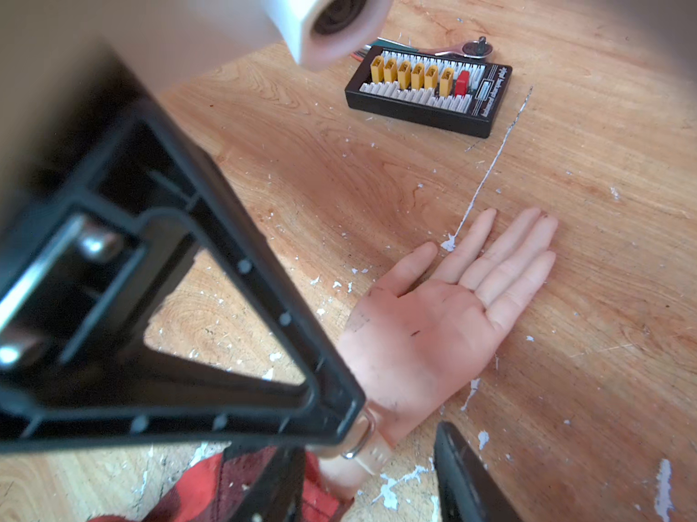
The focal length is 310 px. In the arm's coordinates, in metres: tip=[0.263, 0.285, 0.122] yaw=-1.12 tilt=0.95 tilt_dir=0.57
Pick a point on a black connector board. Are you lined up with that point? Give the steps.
Black connector board: pixel (427, 97)
Where the gripper would land if lowered vertically: (396, 439)
Gap right in the picture ≈ 0.035 m
Gap up in the picture ≈ 0.256 m
Picture right, in the arm's axes = (cos(yaw), sin(yaw)) = (cos(-1.12), sin(-1.12)) = (0.436, -0.900)
Picture up, in the arm's axes = (-sin(yaw), cos(yaw)) = (0.900, 0.436)
Move = gap right × picture right + gap up × picture up = 0.035 × (0.436, -0.900) + 0.256 × (0.900, 0.436) = (0.246, 0.080) m
Goal = tip + move = (0.263, 0.285) + (0.246, 0.080) = (0.509, 0.365) m
Distance to move = √(0.246² + 0.080²) = 0.259 m
Lined up (within 0.02 m)? 0.259 ≥ 0.02, so no
